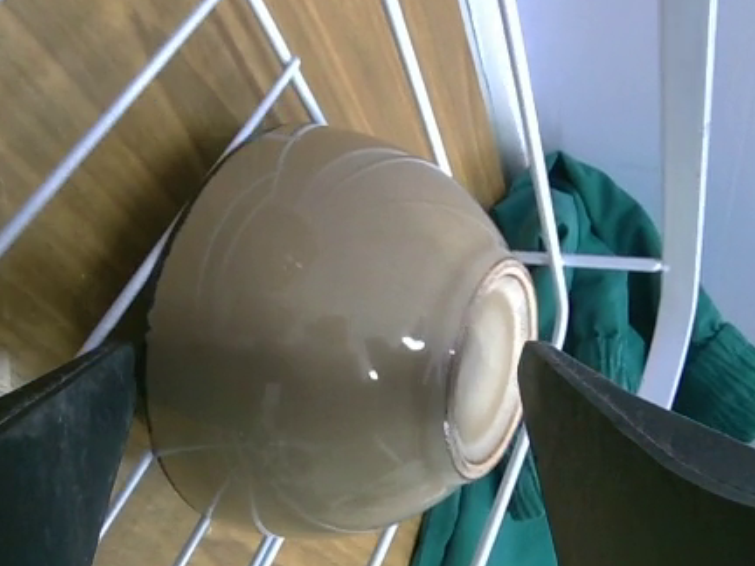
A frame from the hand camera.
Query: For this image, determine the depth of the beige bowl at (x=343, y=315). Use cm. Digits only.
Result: 13.5
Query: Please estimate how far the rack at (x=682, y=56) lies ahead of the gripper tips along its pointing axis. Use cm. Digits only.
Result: 5.1
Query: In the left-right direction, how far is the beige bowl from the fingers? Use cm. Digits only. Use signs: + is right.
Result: 0.4
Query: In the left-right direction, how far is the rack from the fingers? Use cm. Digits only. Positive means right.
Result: 7.8
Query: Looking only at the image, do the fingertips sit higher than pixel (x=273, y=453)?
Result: yes
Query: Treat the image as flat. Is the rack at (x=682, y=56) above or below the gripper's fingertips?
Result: above
